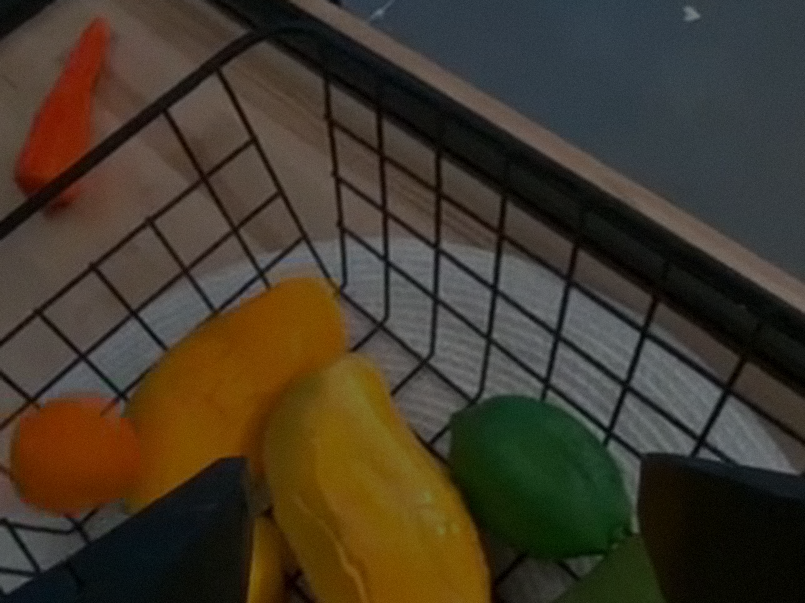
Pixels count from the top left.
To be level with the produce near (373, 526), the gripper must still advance 13.0 cm.
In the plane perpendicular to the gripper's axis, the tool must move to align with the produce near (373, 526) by 1.2 cm left and 9.0 cm down.
